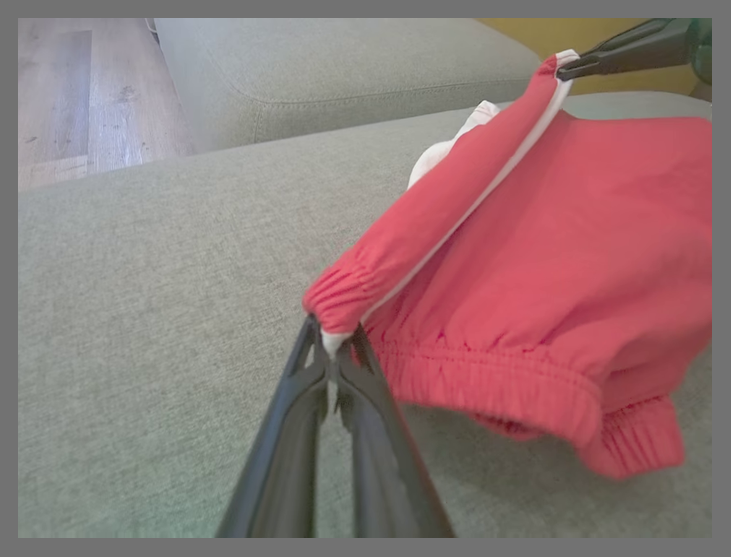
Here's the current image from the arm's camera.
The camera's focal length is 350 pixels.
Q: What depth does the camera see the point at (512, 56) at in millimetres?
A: 585 millimetres
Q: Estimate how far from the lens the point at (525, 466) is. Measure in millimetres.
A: 123 millimetres
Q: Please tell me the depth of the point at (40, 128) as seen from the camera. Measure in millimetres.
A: 914 millimetres
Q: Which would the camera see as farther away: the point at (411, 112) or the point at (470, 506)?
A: the point at (411, 112)
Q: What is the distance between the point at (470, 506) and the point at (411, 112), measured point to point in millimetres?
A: 479 millimetres
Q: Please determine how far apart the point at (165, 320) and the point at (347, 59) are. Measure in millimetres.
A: 451 millimetres
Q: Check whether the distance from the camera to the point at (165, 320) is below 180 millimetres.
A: yes
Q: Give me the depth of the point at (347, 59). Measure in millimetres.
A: 469 millimetres
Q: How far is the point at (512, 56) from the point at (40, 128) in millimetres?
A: 1206 millimetres
